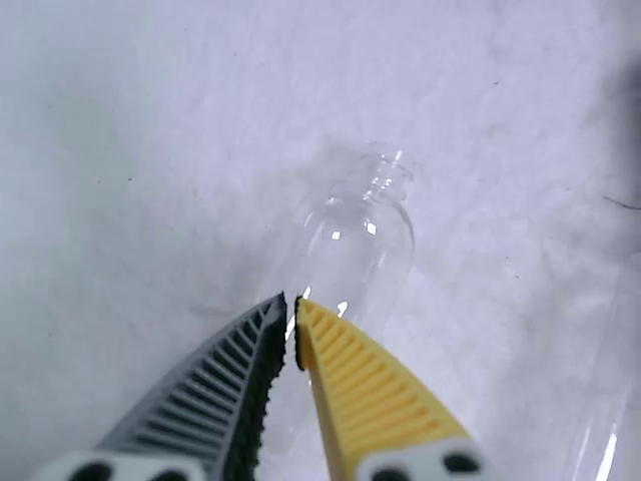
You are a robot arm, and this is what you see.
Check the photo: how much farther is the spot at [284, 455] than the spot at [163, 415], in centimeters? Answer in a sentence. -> The spot at [284, 455] is 6.8 cm farther back.
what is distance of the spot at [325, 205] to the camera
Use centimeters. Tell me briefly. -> Roughly 17.5 cm.
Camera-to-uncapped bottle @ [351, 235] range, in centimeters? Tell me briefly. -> 17.2 cm or so.
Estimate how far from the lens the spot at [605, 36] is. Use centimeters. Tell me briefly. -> Looks like 18.1 cm.
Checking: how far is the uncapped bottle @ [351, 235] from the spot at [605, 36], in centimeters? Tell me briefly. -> 13.1 cm or so.
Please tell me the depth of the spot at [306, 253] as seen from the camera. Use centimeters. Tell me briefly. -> 17.2 cm or so.
